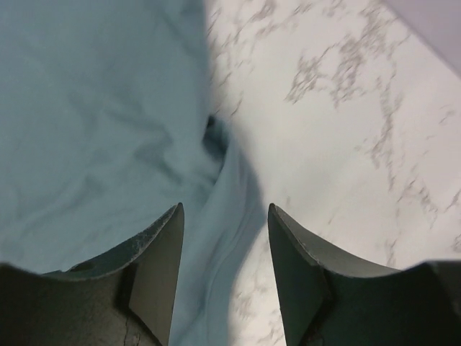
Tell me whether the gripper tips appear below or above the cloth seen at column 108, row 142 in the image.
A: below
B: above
A
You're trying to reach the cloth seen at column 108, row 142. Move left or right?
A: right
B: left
B
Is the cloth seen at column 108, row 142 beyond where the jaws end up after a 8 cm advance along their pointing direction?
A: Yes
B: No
A
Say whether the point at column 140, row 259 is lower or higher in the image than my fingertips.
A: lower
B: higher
A
